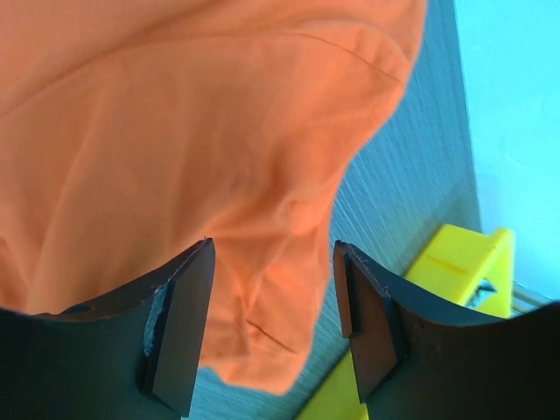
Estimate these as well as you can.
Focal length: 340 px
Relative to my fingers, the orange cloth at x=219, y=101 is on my left.
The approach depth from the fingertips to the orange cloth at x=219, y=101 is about 5.1 centimetres.
